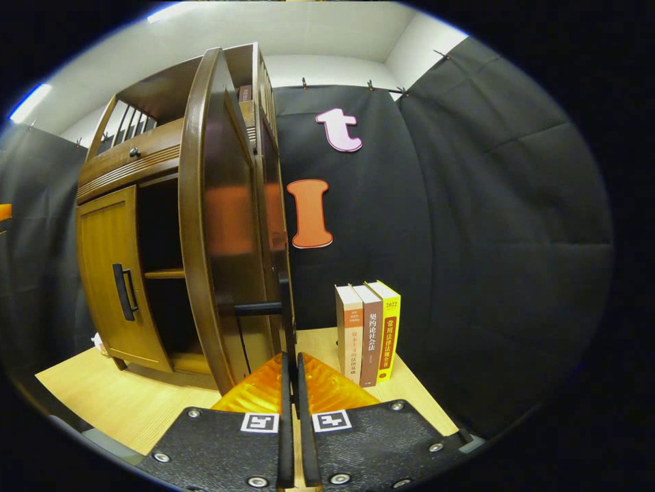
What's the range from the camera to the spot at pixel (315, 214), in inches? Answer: 36.0 inches.
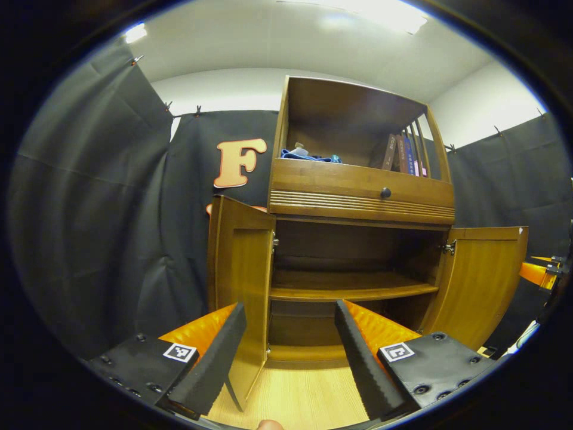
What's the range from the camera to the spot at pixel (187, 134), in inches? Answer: 34.9 inches.
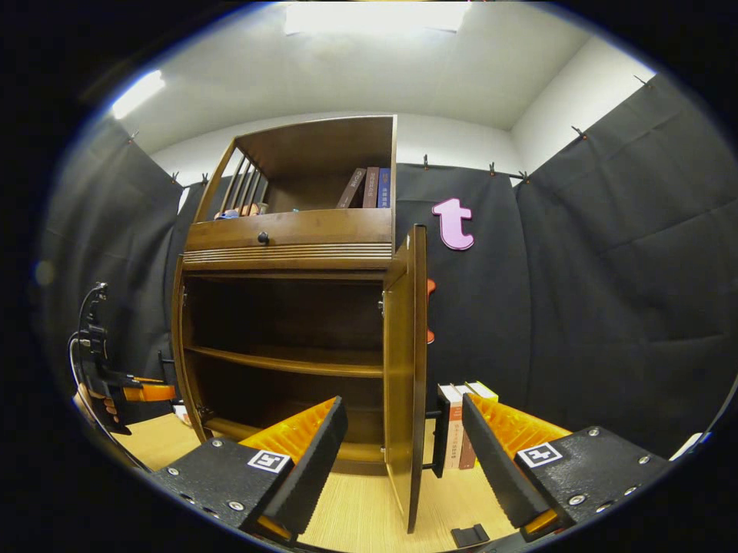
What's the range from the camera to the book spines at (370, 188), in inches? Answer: 31.8 inches.
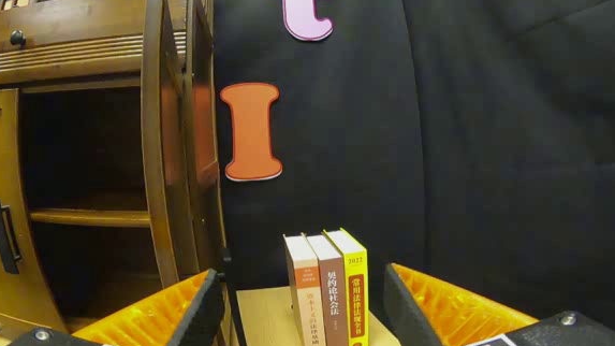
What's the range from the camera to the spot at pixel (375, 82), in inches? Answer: 42.8 inches.
